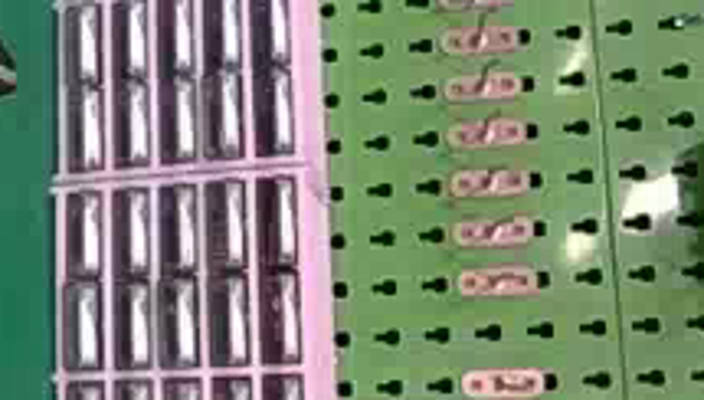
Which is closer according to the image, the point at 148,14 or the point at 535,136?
the point at 148,14

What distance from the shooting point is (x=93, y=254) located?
0.58 m

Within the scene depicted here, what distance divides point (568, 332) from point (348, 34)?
1.243 feet

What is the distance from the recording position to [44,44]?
61.9 centimetres

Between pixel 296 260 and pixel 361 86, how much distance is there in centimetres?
25.5

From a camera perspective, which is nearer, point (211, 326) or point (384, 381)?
point (211, 326)

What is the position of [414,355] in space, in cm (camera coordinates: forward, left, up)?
(69.7, -6.1, -15.5)

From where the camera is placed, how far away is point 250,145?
0.59 meters

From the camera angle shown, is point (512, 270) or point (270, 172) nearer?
point (270, 172)

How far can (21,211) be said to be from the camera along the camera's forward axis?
558 mm

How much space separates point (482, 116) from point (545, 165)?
0.08 meters

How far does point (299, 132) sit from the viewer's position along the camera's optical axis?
23.30 inches

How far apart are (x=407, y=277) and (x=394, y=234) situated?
0.148ft

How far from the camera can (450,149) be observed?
0.73 meters

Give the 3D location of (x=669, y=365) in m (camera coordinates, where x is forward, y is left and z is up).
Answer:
(0.670, -0.300, -0.157)

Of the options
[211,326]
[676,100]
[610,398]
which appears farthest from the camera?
[676,100]

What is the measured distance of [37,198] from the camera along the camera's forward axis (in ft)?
1.92

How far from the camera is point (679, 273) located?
2.250 feet

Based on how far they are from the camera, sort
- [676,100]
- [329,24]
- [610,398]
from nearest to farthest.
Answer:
[610,398]
[676,100]
[329,24]

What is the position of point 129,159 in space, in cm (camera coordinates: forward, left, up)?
(60.2, 19.1, 3.4)

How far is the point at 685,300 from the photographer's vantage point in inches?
26.79

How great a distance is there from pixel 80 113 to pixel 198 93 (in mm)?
107

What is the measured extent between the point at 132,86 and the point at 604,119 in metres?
0.45
